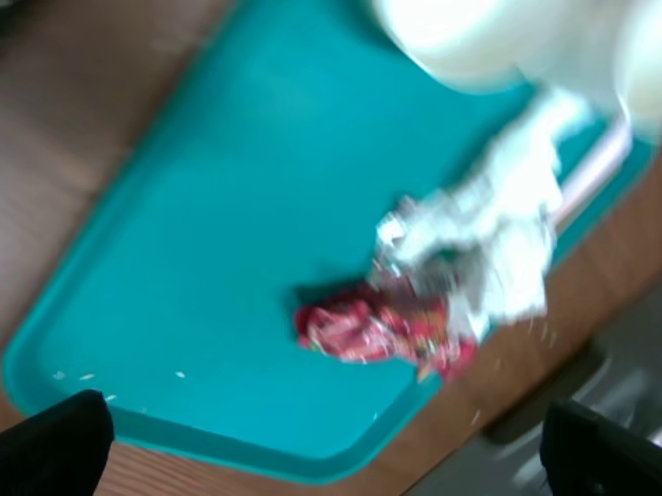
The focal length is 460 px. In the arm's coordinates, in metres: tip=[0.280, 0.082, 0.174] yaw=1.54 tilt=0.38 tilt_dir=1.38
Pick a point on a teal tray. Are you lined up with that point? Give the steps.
Teal tray: pixel (305, 131)
Where the gripper would land: (203, 159)
Gap right in the image ≈ 0.057 m
Gap up in the image ≈ 0.011 m
Image right, in the arm's axes = (cos(yaw), sin(yaw)) = (cos(1.54), sin(1.54)) = (0.031, 1.000)
Image up, in the arm's axes = (-sin(yaw), cos(yaw)) = (-1.000, 0.031)
Move = gap right × image right + gap up × image up = 0.057 × (0.031, 1.000) + 0.011 × (-1.000, 0.031) = (-0.009, 0.057) m
Target = tip + move = (0.280, 0.082) + (-0.009, 0.057) = (0.271, 0.139) m
Length of the move = √((-0.009)² + 0.057²) = 0.058 m
Lined up (within 0.02 m)? 0.058 ≥ 0.02, so no
